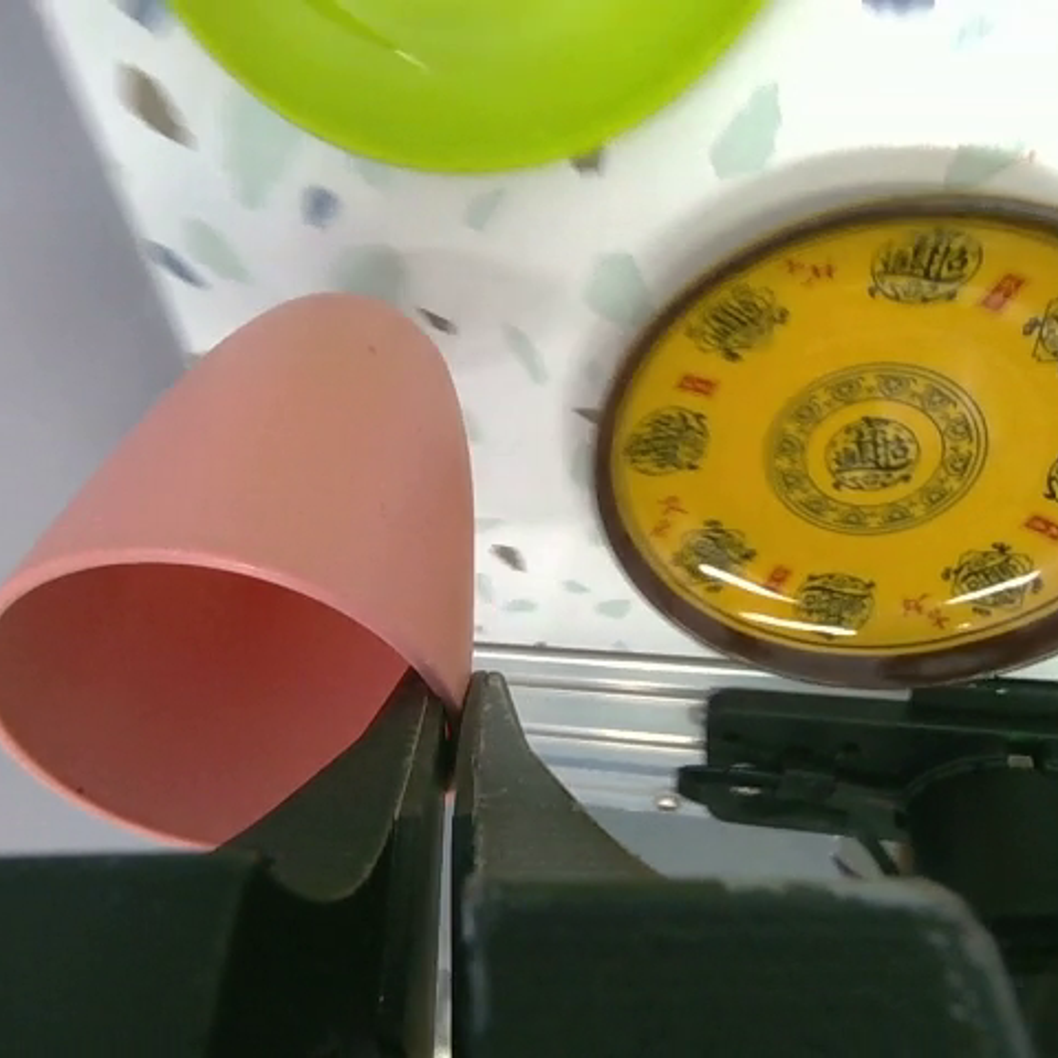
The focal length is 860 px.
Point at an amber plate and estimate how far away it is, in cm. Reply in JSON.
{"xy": [895, 452], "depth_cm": 22.7}
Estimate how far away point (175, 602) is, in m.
0.166
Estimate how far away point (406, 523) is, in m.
0.132
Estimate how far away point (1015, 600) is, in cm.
24.4
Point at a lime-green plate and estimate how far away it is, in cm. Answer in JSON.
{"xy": [455, 87], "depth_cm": 18.5}
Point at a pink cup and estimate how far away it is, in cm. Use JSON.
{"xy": [210, 627], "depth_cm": 17.0}
